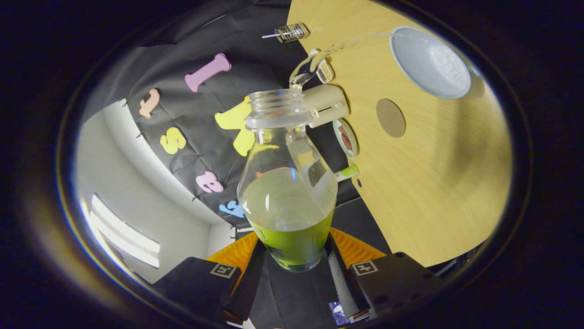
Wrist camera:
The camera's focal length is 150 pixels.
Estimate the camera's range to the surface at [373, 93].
Depth: 11.4 in.
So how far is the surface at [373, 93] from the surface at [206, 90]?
31.6 in
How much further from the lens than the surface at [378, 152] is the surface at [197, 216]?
About 40.5 in further away.
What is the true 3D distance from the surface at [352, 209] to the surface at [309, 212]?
Just about 44.5 in.
